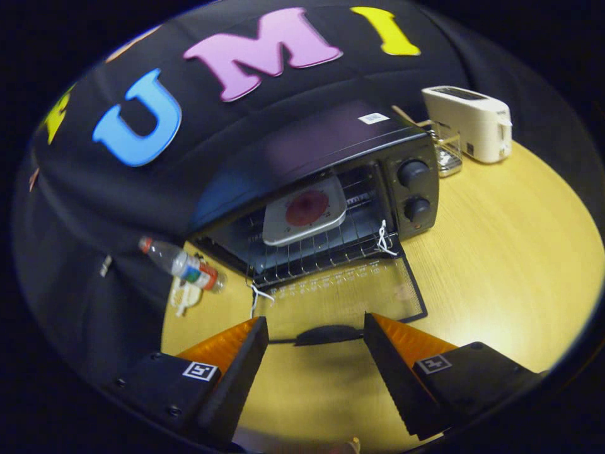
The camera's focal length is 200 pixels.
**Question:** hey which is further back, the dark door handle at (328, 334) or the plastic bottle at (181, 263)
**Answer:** The plastic bottle.

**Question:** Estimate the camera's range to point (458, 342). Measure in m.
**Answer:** 0.155 m.

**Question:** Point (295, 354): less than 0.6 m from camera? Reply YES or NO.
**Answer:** YES.

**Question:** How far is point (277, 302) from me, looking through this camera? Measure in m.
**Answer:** 0.323 m.

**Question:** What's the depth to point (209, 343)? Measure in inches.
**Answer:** 3.7 in.

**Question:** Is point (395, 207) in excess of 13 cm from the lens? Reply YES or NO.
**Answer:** YES.

